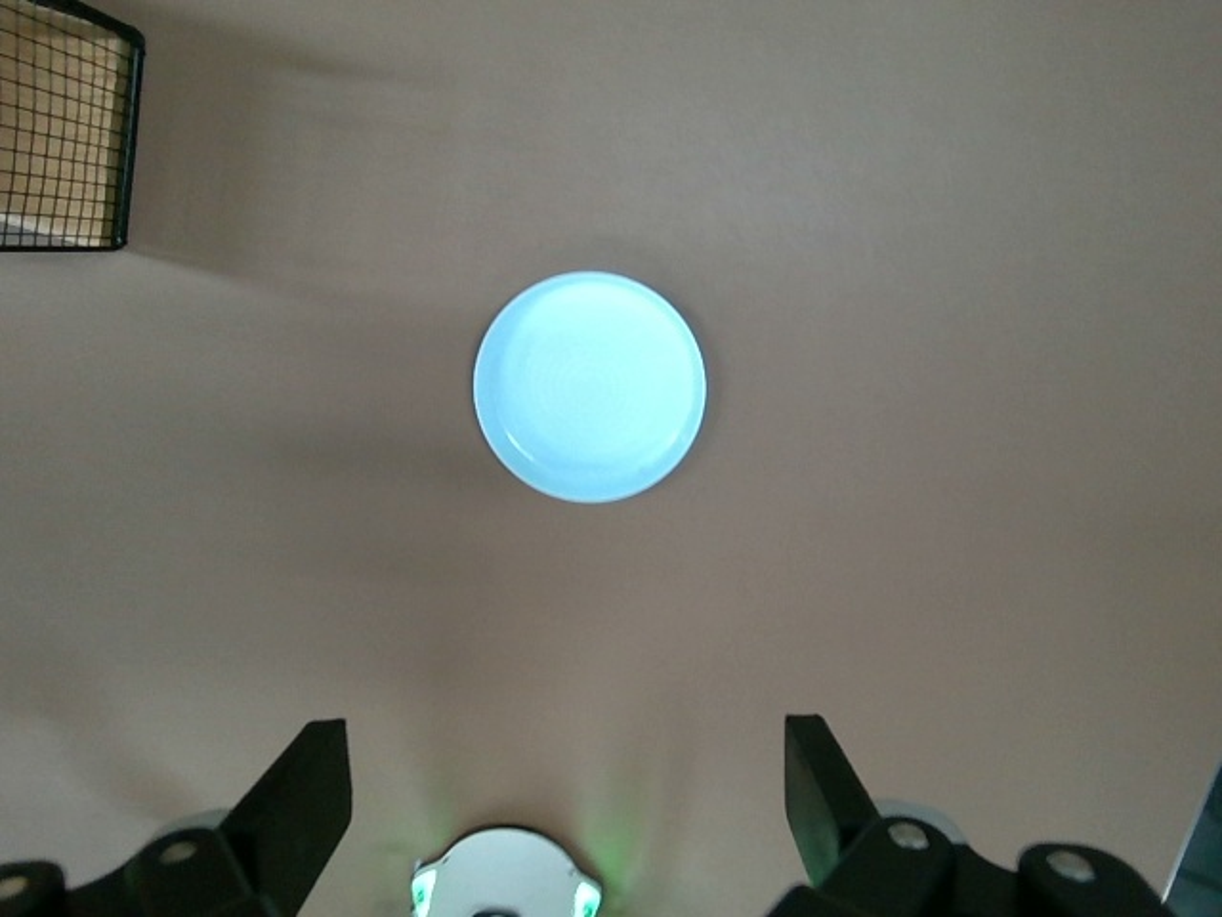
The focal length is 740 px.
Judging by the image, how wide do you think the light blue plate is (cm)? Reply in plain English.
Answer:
The light blue plate: about 18.5 cm.
